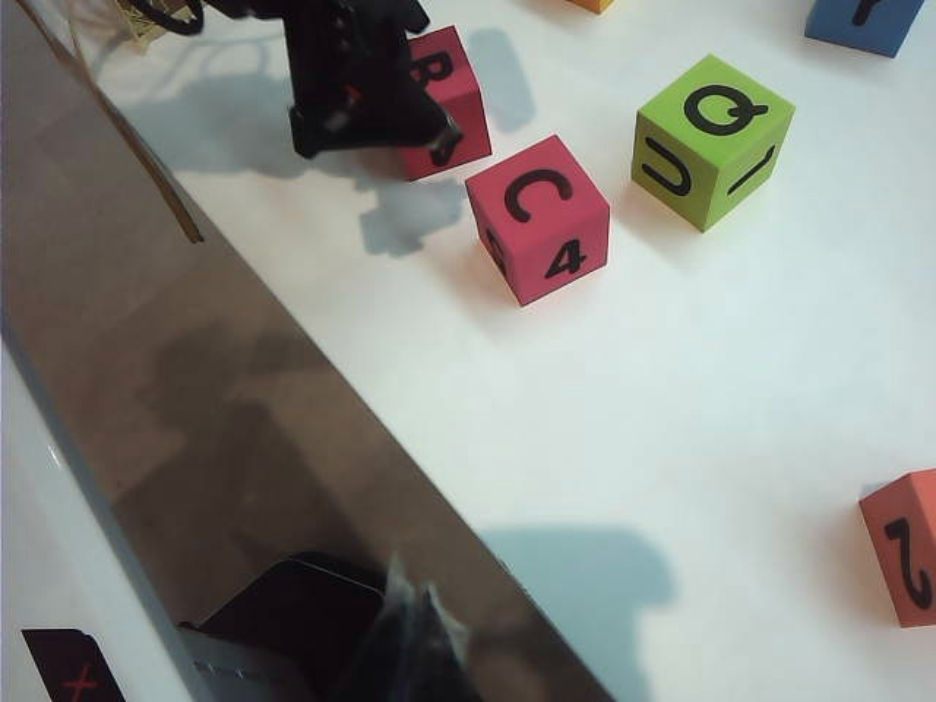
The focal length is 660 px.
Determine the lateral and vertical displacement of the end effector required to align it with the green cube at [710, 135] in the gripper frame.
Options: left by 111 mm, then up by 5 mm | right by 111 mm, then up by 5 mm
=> right by 111 mm, then up by 5 mm
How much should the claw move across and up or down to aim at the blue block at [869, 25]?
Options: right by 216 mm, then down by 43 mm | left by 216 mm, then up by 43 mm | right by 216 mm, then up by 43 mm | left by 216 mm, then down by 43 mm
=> right by 216 mm, then up by 43 mm
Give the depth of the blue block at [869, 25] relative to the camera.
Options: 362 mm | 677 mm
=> 362 mm
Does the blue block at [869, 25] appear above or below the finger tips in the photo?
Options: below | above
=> above
